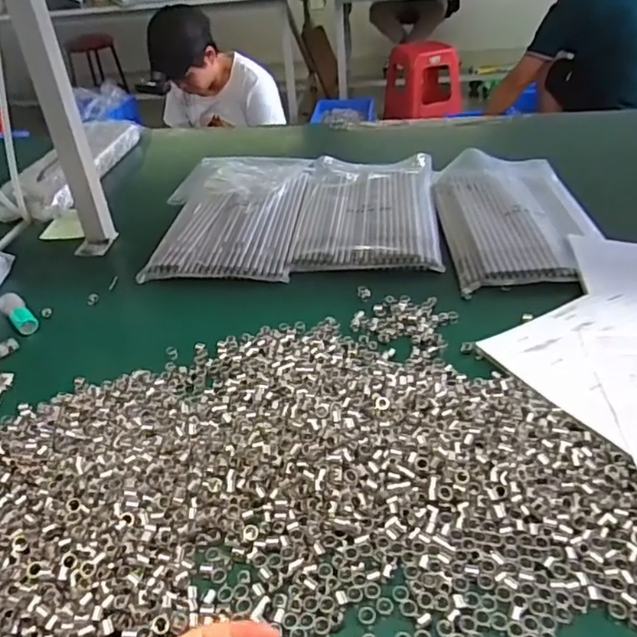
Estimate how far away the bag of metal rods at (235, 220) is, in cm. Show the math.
Opposite edges: (136, 277), (289, 277)
True span ≈ 21.8 cm
Span in pixels = 289 - 136 = 153 px
Focal length ≈ 580 px
Depth = focal length * true span / span in pixels = 580 * 21.8 / 153 = 82.6 cm
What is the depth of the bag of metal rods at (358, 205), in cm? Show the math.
Opposite edges: (294, 232), (439, 231)
True span ≈ 20.1 cm
Span in pixels = sqrt((439 - 294)^2 + (232 - 231)^2) = 145 px
Depth = focal length * true span / span in pixels = 580 * 20.1 / 145 = 80.4 cm
